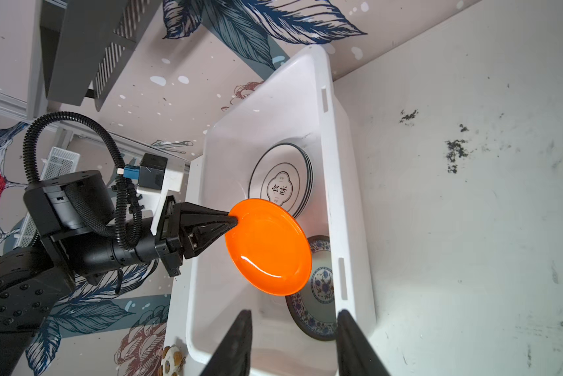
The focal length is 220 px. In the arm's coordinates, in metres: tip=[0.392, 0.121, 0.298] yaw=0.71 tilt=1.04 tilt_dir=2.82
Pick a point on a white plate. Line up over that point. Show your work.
White plate: pixel (279, 184)
Spot straight below the gripper: (428, 295)
Error right in the image ≈ -0.249 m
Error up in the image ≈ 0.209 m
Image right, in the arm's axes = (cos(yaw), sin(yaw)) = (cos(0.71), sin(0.71)) = (0.758, 0.652)
Image up, in the arm's axes = (-sin(yaw), cos(yaw)) = (-0.652, 0.758)
Move = error right * image right + error up * image up = -0.249 * (0.758, 0.652) + 0.209 * (-0.652, 0.758) = (-0.325, -0.004) m
New position = tip + move = (0.392, 0.121) + (-0.325, -0.004) = (0.067, 0.117) m
Length of the move = sqrt((-0.325)^2 + (-0.004)^2) = 0.325 m
Lined up already (within 0.02 m)? 0.325 >= 0.02, so no
